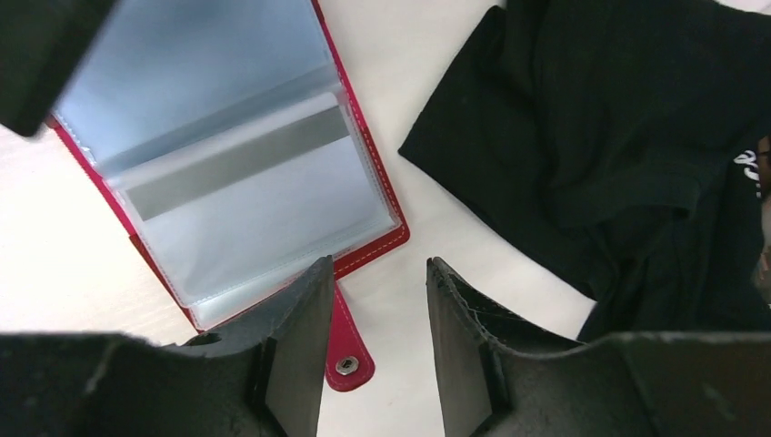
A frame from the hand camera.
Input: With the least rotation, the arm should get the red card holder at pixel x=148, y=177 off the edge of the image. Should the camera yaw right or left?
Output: right
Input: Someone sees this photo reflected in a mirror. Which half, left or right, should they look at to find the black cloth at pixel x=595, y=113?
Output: left
